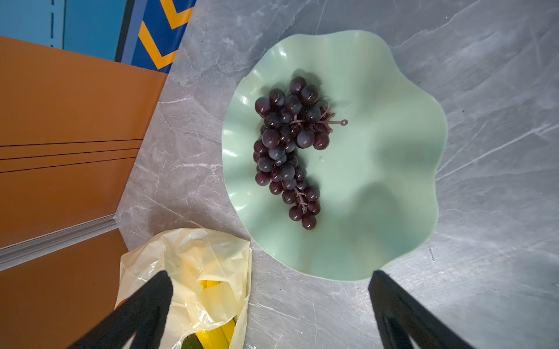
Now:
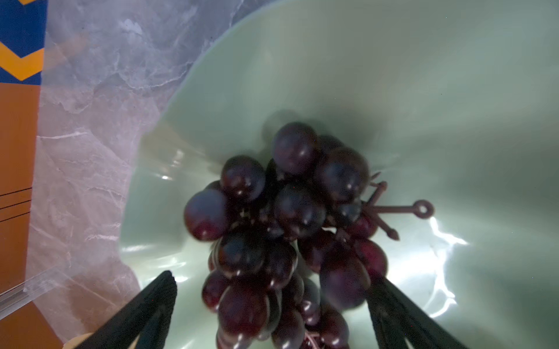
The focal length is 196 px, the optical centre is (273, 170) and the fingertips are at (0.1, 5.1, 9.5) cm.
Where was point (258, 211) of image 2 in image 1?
[281, 111]
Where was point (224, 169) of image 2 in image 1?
[269, 93]
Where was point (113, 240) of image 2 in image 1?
[192, 166]
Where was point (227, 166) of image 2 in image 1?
[271, 92]
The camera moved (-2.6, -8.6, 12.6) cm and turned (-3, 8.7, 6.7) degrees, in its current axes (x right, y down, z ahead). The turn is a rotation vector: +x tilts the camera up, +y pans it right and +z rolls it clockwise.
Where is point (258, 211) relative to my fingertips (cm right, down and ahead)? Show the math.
In image 1: (281, 111)
Lens distortion: small, but non-square pixels can throw off triangulation
Depth ≈ 8.0 cm
Right of the camera = (x - centre x) * depth / focal length = (258 - 273) * 8.0 / 196 = -0.6 cm
Down from the camera = (y - centre y) * depth / focal length = (211 - 170) * 8.0 / 196 = 1.7 cm
Offset = (right, down, depth) - fingertips = (-0.6, 1.7, 8.0) - (0.1, 5.1, 9.5) = (-0.7, -3.4, -1.5) cm
Would closing now pinch that exact spot? no
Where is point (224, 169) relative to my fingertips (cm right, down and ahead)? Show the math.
In image 1: (269, 93)
Lens distortion: small, but non-square pixels can throw off triangulation
Depth ≈ 7.7 cm
Right of the camera = (x - centre x) * depth / focal length = (224 - 273) * 7.7 / 196 = -1.9 cm
Down from the camera = (y - centre y) * depth / focal length = (169 - 170) * 7.7 / 196 = 0.0 cm
Offset = (right, down, depth) - fingertips = (-1.9, 0.0, 7.7) - (0.1, 5.1, 9.5) = (-2.0, -5.1, -1.8) cm
Would closing now pinch that exact spot? no
